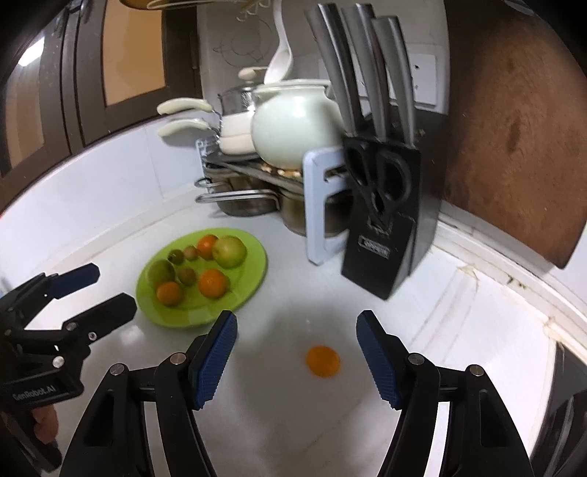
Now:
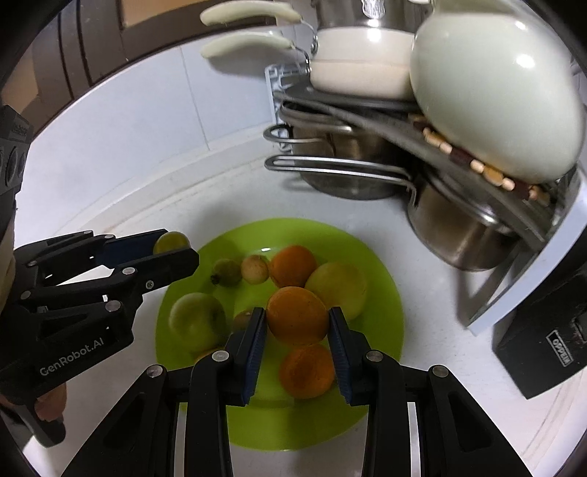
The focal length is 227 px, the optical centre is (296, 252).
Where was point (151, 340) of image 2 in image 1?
hidden
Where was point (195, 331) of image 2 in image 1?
[159, 273]
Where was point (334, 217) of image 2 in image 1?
[238, 227]
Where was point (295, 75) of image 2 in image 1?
[213, 144]
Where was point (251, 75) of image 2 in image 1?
[188, 147]
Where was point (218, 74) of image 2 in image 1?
[168, 146]
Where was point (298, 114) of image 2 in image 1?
[212, 170]
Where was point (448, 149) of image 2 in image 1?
[270, 170]
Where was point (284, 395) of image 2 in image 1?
[204, 304]
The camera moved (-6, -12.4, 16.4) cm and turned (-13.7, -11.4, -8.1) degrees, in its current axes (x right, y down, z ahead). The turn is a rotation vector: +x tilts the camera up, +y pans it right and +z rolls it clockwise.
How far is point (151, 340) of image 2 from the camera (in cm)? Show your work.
Match in image 1: hidden, so can't triangulate
Depth by eye ≈ 18.8 cm
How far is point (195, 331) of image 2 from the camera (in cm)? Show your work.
Match in image 1: (159, 273)
Lens distortion: too large to triangulate
Depth by eye ≈ 14.9 cm
